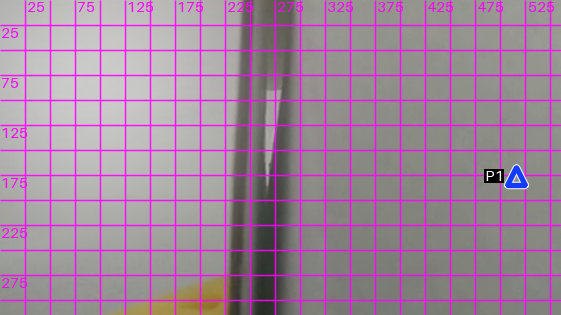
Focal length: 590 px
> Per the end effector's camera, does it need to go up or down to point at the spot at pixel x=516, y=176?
Up
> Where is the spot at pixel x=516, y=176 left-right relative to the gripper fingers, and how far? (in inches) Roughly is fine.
Right by 1 in
